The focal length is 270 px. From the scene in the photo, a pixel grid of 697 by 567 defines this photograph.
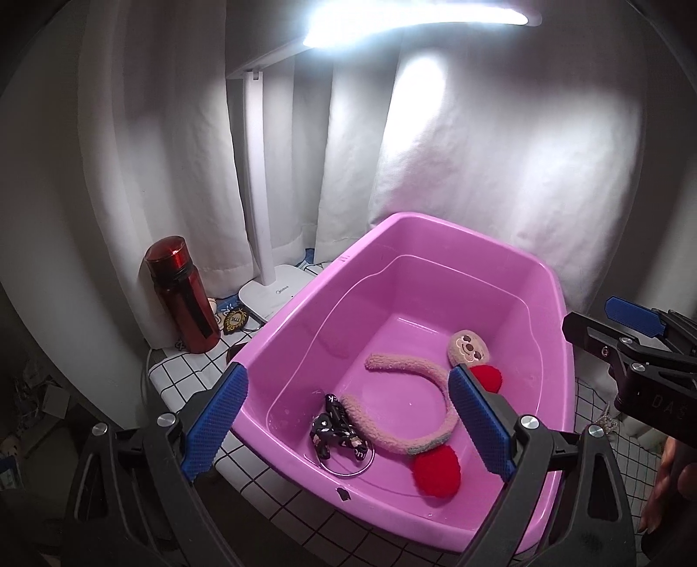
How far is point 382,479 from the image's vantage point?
0.849 ft

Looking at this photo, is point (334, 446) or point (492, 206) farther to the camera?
point (492, 206)

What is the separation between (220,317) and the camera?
44.4 cm

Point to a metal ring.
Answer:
(342,438)

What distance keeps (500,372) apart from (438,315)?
145 millimetres

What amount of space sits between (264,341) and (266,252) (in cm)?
29.2

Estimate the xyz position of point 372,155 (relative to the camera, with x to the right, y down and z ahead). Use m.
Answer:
(0.041, -0.231, 0.412)

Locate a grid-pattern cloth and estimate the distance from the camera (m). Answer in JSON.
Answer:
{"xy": [183, 371], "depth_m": 0.342}

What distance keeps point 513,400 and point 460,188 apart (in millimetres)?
297

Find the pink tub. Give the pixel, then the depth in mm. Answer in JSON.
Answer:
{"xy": [301, 314], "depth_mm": 219}

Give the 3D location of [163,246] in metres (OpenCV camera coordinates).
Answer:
(-0.247, -0.059, 0.290)

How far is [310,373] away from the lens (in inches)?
10.45

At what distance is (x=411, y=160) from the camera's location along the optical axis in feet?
0.994

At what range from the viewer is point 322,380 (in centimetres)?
29.8

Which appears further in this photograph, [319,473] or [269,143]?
[269,143]

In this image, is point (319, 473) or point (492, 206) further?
point (492, 206)

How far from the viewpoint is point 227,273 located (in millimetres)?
447

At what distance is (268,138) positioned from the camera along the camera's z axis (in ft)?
1.153

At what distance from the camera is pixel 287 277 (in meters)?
0.509

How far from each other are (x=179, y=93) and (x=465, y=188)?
1.443 ft
